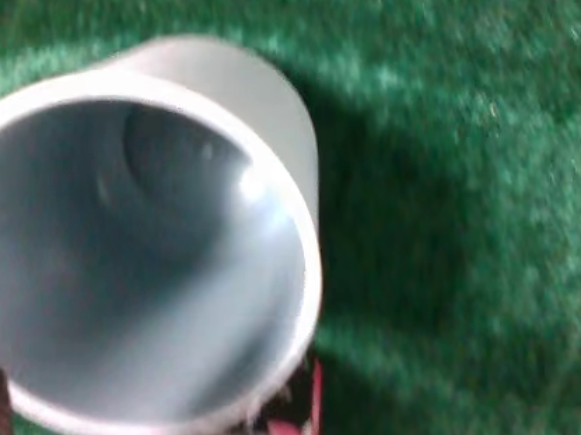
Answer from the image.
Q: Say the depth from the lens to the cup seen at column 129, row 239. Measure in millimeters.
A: 243 millimeters.
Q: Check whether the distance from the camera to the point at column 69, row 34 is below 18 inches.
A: Yes.
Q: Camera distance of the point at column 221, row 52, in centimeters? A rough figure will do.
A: 22 centimeters.
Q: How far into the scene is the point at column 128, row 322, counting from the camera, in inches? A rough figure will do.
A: 8 inches.
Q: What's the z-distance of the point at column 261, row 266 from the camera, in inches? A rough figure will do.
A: 9 inches.
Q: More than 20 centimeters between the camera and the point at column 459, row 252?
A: Yes.
